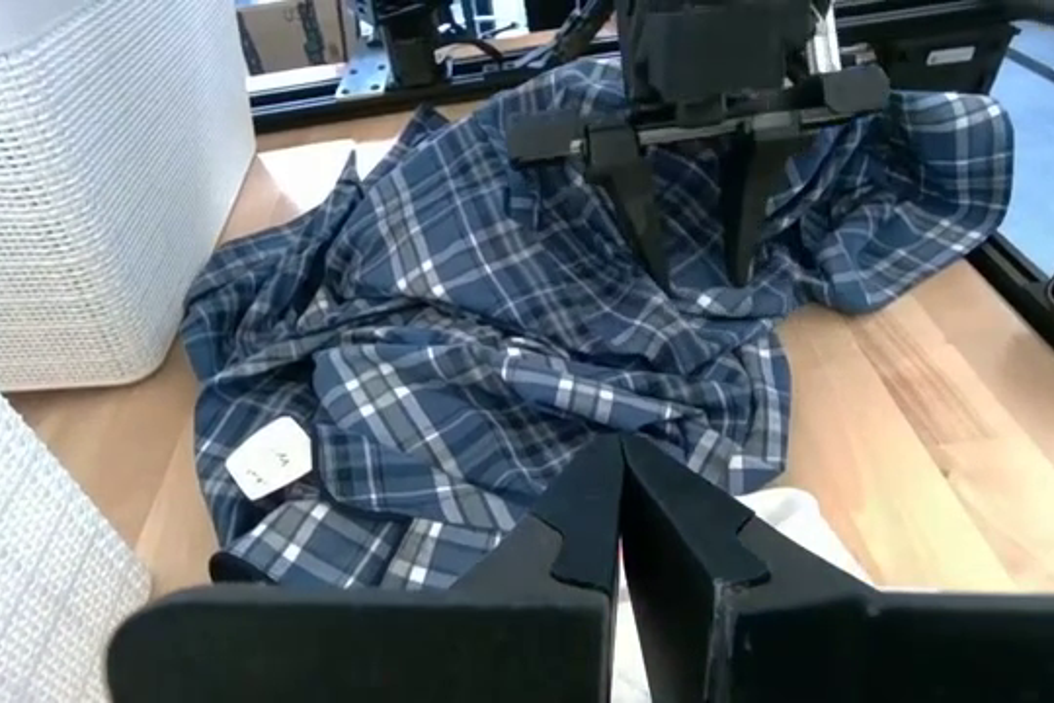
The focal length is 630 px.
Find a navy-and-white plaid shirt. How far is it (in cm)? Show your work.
Pixel: (445, 321)
Edge pixels: (196, 423), (1010, 167)
Apparent size = sqrt((1010 - 196)**2 + (423 - 167)**2) = 853 px
Physical size ~ 46.1 cm
Distance = focal length * physical size / apparent size = 630 * 46.1 / 853 = 34.0 cm
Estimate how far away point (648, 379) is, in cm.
28.2
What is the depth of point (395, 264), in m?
0.333
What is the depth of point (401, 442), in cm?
26.7
